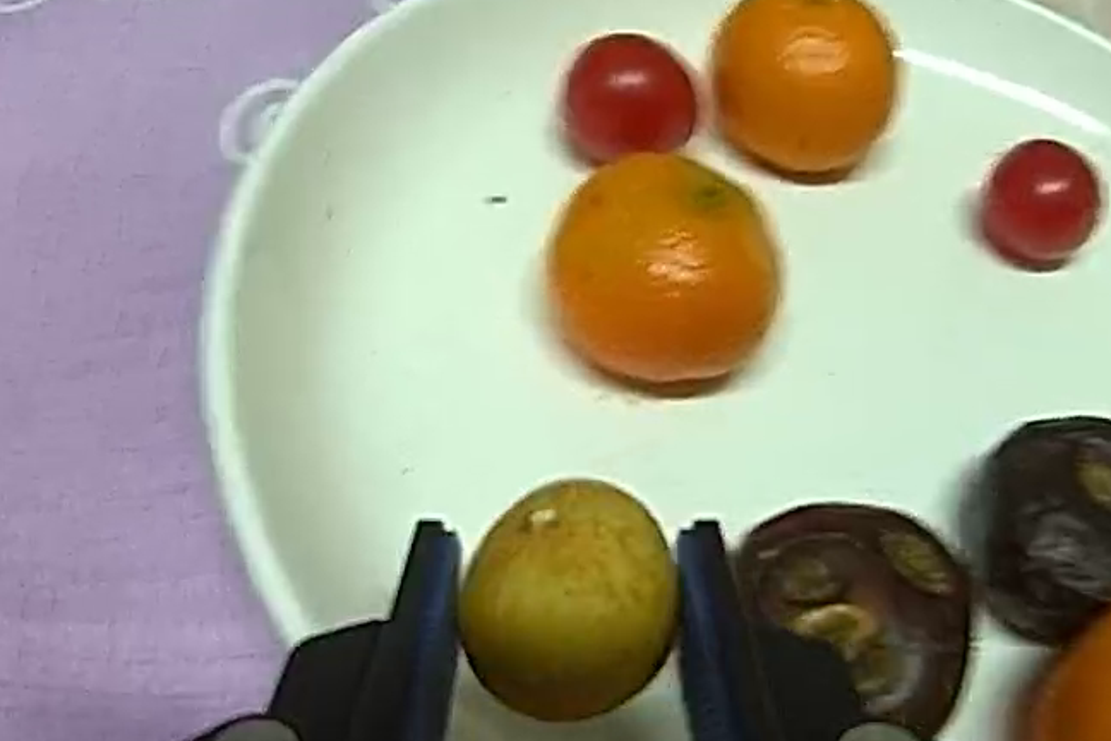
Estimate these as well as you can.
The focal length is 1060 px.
Prompt: Sorting objects by depth in ascending order, with depth measured from the camera, which comes first, the yellow-green fruit @ x=564, y=613 or the red cherry tomato @ x=631, y=93?
Response: the yellow-green fruit

Prompt: Does a leftward nudge carry the plate @ x=384, y=373 away from the centre or toward the centre of the image?
Response: away from the centre

Prompt: Would rotating the camera to the right push the plate @ x=384, y=373 further from the centre of view?
Response: yes

Prompt: In a camera frame with z pointing forward, is the z-offset from the red cherry tomato @ x=631, y=93 to the yellow-green fruit @ x=564, y=613 positive or negative?
Response: negative

